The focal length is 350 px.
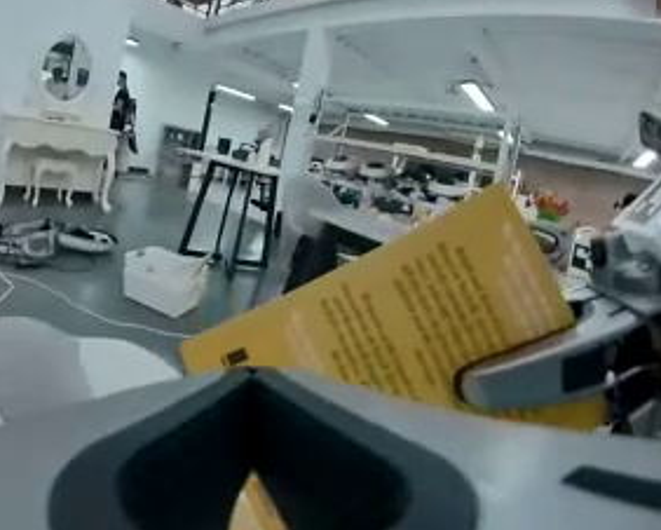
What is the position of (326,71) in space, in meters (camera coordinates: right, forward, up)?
(0.023, 3.402, 2.033)

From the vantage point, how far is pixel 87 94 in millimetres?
2465

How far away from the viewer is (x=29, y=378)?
45.8cm

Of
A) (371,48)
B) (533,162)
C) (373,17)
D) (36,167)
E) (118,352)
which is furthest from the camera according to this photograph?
(533,162)

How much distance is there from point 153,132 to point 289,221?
5764mm

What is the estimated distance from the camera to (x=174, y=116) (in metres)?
5.663

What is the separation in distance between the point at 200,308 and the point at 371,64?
14.611ft

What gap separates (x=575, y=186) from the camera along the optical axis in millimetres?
6629

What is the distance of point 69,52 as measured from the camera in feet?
7.096

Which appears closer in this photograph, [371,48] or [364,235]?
[364,235]

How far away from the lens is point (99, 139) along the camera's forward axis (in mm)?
2415

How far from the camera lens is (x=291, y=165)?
3599 mm

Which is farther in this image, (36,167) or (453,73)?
(453,73)

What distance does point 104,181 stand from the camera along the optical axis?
104.95 inches

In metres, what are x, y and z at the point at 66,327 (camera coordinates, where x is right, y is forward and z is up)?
(-1.021, 1.173, -0.291)

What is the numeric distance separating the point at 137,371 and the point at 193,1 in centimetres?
610.9

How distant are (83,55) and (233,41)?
2.312 m

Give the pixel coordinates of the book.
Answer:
(411, 303)
